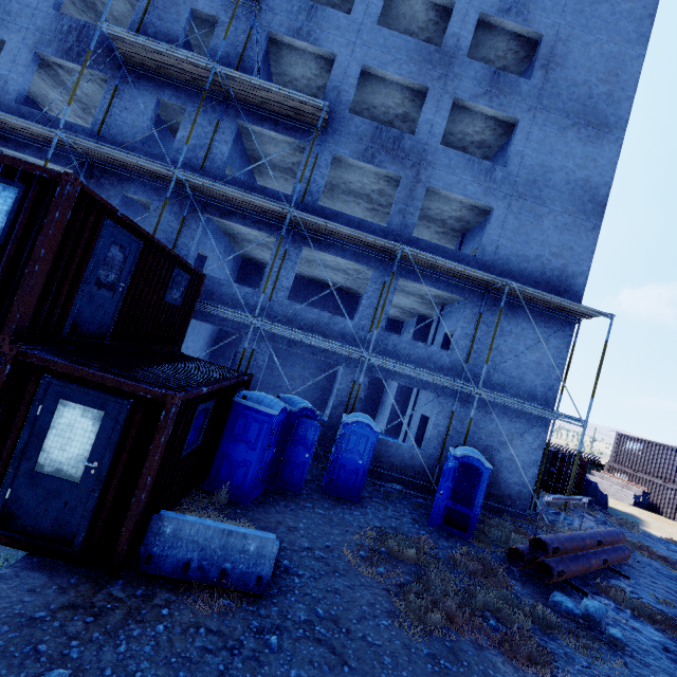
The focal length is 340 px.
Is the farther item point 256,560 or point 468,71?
point 468,71

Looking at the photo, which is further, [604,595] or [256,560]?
[604,595]

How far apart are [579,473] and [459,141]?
20.3 m

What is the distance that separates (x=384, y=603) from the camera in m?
5.91

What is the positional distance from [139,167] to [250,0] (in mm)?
8460

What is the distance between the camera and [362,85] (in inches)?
610

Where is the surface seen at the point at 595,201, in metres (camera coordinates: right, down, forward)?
(10.75, -5.74, 14.19)

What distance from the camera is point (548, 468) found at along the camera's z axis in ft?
67.1

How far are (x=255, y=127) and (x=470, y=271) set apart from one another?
10.1 meters

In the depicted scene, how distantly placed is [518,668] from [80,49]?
22234mm

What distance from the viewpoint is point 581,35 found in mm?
14570

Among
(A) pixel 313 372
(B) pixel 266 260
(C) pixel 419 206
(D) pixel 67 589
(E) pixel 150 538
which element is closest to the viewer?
(D) pixel 67 589

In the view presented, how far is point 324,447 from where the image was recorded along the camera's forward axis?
1288cm

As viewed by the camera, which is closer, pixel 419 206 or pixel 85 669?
pixel 85 669

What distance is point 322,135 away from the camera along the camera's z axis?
13.6 m

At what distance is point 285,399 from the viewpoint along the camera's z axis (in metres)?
9.75

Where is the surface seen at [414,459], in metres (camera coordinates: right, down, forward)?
(2.92, 4.68, 13.09)

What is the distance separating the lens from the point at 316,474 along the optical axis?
11367 millimetres

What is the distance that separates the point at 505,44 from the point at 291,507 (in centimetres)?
2131

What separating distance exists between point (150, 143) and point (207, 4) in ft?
19.4

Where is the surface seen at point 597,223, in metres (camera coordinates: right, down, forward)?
(10.80, -4.79, 14.14)

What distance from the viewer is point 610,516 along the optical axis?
19.5 meters

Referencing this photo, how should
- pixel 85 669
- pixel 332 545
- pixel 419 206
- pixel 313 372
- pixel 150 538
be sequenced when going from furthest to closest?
pixel 313 372 > pixel 419 206 > pixel 332 545 > pixel 150 538 > pixel 85 669
